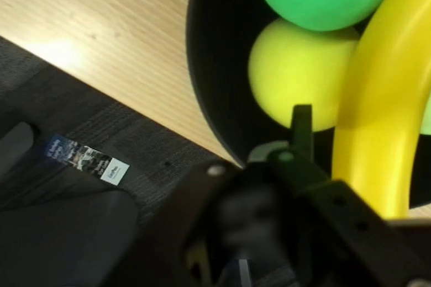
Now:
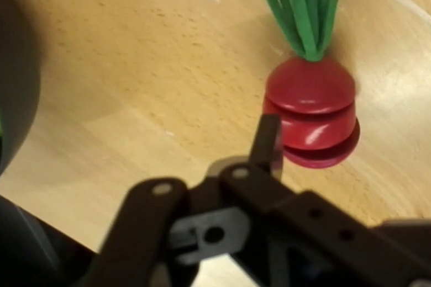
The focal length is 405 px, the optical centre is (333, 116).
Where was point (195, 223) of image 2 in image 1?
on the gripper
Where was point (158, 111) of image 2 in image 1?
out of view
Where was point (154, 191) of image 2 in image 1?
on the gripper
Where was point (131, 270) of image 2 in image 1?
on the gripper
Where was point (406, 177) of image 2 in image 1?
out of view
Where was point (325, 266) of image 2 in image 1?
on the gripper
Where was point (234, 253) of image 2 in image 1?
on the gripper
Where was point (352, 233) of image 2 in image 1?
on the gripper
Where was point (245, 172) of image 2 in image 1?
on the gripper
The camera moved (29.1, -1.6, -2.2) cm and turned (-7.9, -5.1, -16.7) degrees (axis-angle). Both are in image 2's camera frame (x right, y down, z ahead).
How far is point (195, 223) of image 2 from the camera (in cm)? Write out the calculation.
In image 1: it moves with the camera, so can't triangulate
Estimated depth ≈ 10.1 cm
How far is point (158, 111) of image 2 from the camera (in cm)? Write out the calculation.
In image 1: out of view, so can't triangulate
Estimated depth ≈ 26.5 cm
